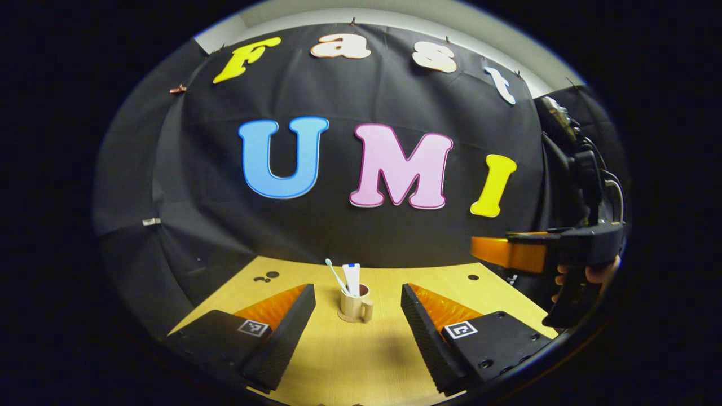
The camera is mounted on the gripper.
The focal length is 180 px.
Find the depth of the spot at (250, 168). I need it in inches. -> Looks like 20.6 inches.
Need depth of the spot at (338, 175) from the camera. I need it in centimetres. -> 56.9 centimetres.
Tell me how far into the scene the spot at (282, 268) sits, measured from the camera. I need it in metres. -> Close to 0.632 metres.
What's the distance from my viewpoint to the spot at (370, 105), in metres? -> 0.521 metres.
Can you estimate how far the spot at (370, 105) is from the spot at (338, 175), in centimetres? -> Just about 29.9 centimetres.
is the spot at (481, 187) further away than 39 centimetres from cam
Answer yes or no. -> yes
